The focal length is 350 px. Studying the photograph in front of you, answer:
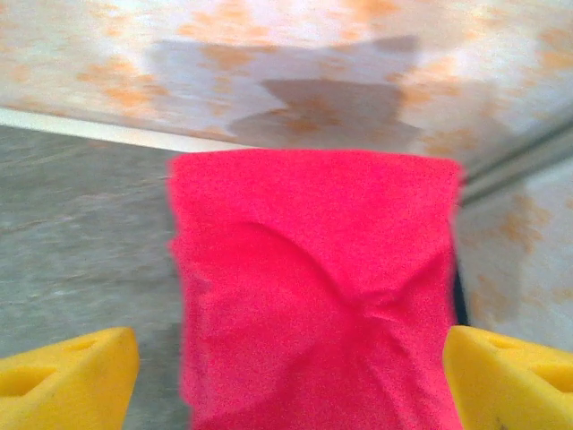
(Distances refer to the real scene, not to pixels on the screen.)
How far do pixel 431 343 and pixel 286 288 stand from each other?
0.084 metres

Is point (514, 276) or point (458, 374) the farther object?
point (514, 276)

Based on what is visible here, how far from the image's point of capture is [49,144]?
0.262 m

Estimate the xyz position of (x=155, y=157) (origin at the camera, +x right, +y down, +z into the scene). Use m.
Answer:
(-0.109, -0.044, 0.283)

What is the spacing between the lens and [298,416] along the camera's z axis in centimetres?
17.4

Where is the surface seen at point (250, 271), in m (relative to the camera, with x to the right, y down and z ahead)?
(-0.021, 0.032, 0.186)

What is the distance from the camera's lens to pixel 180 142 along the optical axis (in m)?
0.295

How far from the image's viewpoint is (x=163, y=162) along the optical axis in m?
0.283

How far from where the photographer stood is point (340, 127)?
30.6cm

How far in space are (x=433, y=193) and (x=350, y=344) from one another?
0.316ft

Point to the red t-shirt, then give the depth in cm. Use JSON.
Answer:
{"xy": [313, 260], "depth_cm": 19.4}

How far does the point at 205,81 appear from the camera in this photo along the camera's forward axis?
0.251 m

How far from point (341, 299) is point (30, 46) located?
0.248m

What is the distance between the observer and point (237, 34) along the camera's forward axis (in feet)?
0.702

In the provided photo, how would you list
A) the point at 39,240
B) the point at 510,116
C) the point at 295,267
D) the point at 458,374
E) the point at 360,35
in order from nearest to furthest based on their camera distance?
the point at 458,374, the point at 295,267, the point at 360,35, the point at 39,240, the point at 510,116

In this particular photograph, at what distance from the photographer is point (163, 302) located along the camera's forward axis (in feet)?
0.819

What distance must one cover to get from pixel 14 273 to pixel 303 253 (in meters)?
0.193

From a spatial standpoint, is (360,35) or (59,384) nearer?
(59,384)
